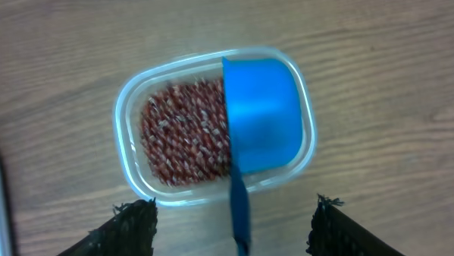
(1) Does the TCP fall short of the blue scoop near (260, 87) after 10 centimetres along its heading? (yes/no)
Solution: no
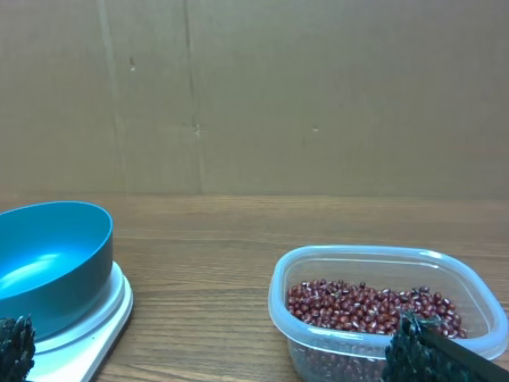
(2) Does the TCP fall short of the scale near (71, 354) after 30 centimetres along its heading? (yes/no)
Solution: no
